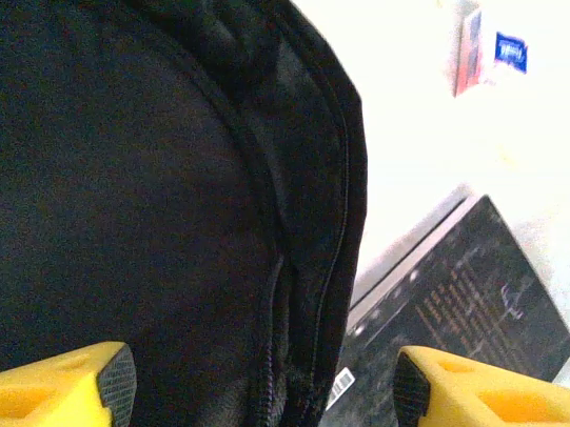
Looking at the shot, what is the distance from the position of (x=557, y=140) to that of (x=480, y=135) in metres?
0.093

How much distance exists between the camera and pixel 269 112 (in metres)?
0.196

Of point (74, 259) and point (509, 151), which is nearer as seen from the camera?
point (74, 259)

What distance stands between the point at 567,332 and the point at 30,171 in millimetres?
378

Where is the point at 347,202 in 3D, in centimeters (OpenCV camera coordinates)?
(2.3, -0.4, 16.0)

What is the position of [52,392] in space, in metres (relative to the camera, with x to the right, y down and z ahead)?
(-0.039, 0.030, 0.067)

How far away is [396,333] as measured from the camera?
0.263 metres

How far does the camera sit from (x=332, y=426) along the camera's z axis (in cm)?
23.7

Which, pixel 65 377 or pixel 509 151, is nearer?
pixel 65 377

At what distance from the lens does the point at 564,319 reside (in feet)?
1.153

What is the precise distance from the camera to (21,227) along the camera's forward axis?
159mm

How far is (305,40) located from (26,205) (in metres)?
0.134

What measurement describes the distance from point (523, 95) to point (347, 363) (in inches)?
11.20

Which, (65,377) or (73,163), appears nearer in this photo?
(65,377)

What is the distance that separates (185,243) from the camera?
0.608ft

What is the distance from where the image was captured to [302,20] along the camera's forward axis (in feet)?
0.569

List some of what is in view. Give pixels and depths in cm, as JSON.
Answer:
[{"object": "student bag", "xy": [89, 168], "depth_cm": 17.3}]

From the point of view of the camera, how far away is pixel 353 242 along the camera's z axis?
154 mm
